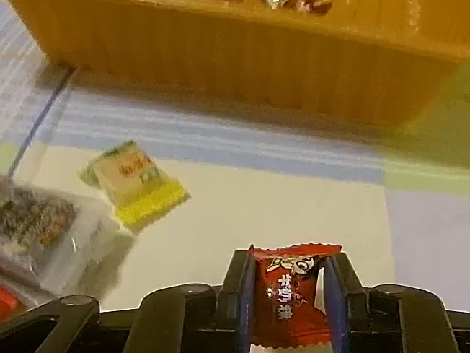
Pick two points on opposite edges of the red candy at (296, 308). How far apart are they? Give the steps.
Actual size ≈ 2.5 cm
Edge pixels: (296, 246), (297, 346)
Size in pixels = sqrt((297 - 296)^2 + (346 - 246)^2) = 100 px
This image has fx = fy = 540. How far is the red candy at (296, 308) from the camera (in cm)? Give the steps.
Depth = focal length * actual size / size in pixels = 540 * 2.5 / 100 = 13.5 cm
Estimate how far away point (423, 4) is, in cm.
36.1
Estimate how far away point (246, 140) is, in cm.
25.2
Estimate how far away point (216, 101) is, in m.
0.272
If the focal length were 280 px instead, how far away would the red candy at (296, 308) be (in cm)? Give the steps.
Depth = focal length * actual size / size in pixels = 280 * 2.5 / 100 = 7.0 cm
